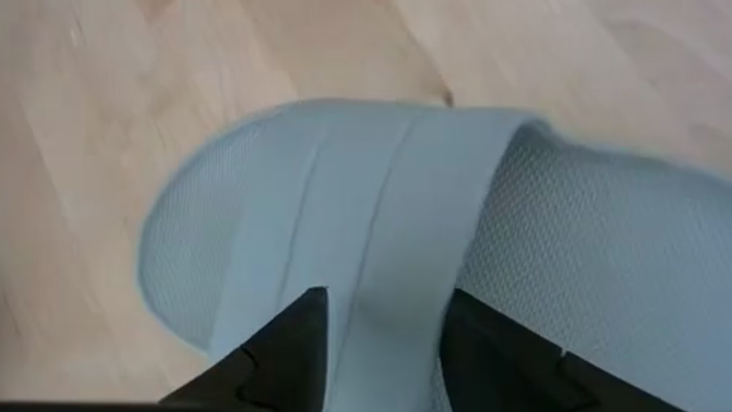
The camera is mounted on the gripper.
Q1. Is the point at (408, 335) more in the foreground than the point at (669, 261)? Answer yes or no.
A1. Yes

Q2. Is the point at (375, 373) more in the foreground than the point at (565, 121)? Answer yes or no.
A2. Yes

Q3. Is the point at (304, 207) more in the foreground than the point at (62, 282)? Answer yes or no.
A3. Yes

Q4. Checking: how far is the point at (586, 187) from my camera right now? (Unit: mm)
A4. 147

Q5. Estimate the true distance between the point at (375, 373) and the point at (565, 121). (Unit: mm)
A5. 101

